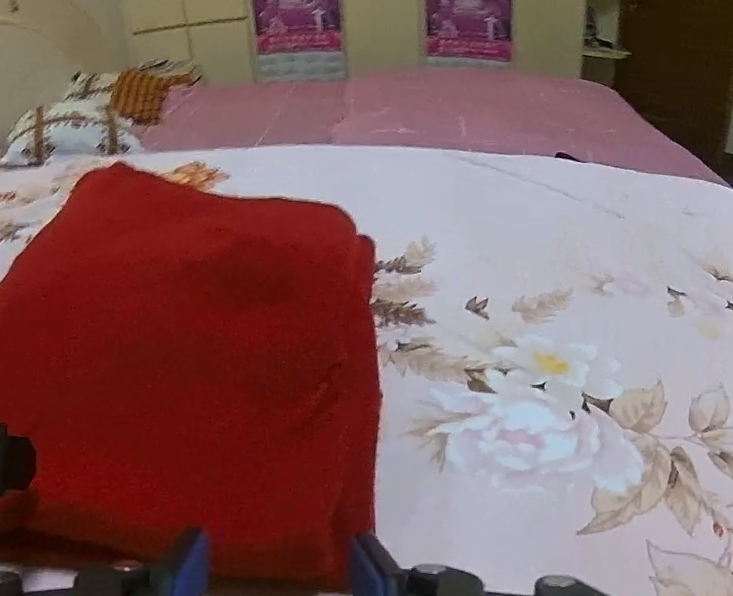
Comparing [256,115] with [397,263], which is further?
[256,115]

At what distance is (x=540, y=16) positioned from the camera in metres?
2.436

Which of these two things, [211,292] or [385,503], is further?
[211,292]

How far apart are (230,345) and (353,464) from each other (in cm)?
7.7

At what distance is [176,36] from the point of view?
250.1cm

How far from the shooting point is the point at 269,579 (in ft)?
0.656

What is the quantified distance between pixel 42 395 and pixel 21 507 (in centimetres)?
5.8

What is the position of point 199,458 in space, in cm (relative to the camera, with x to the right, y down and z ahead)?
(-6.3, 6.0, 21.0)

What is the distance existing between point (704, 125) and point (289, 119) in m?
2.766

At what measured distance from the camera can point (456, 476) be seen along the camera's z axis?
247 mm

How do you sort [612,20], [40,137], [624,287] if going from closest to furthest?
[624,287]
[40,137]
[612,20]

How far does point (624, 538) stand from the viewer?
0.217 metres

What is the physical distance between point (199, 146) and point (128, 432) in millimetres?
1461

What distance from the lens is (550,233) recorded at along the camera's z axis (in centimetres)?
44.3

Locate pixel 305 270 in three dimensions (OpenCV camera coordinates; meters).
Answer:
(-0.031, -0.014, 0.294)

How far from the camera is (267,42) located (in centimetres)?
253.7

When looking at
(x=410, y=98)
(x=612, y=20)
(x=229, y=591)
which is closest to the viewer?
(x=229, y=591)

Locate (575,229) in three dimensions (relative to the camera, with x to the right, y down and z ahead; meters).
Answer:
(0.169, -0.059, 0.452)

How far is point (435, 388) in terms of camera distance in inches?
11.70

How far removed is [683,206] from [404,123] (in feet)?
3.288

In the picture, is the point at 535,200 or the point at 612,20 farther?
the point at 612,20

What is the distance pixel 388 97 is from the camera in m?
1.677

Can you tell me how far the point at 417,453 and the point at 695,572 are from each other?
0.140 meters
